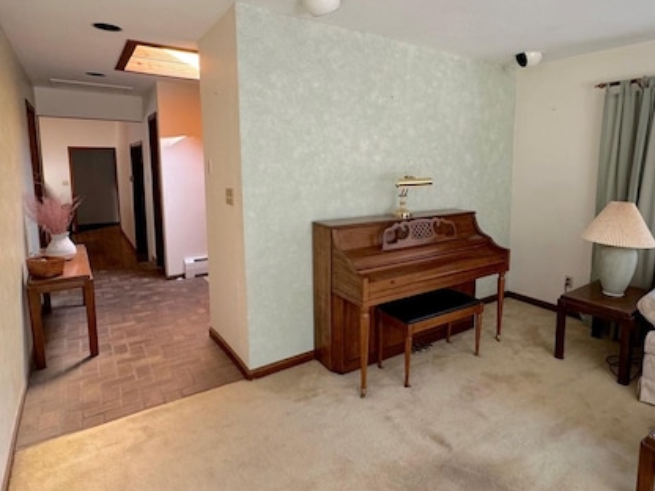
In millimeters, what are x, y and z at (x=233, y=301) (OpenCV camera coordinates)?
(-631, 374, 3091)

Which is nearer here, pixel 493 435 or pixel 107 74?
pixel 493 435

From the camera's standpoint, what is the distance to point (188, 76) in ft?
14.7

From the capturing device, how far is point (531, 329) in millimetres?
3465

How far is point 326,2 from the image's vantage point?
2.19m

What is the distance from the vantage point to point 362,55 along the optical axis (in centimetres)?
290

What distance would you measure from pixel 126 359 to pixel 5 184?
4.62ft

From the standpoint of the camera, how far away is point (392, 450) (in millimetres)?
2186

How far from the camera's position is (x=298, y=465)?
2.14 m

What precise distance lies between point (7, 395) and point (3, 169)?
1327mm

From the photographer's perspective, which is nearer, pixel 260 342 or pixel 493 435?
pixel 493 435

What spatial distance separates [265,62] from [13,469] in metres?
2.44

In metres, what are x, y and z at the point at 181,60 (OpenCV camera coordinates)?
(-1.39, -1.82, 4.13)

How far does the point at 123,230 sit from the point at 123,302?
4.77 meters

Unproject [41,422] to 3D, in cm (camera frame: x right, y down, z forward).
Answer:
(-155, 96, 263)

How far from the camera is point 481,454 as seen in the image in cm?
211

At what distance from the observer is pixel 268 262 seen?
2.85 meters

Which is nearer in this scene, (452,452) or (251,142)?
(452,452)

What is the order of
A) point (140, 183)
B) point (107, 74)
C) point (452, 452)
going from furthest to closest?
point (140, 183) > point (107, 74) > point (452, 452)

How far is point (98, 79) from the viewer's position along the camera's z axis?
15.8ft

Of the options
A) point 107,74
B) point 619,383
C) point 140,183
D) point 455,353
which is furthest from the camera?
point 140,183

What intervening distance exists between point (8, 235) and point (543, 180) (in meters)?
4.13

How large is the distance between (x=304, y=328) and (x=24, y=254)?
7.19ft
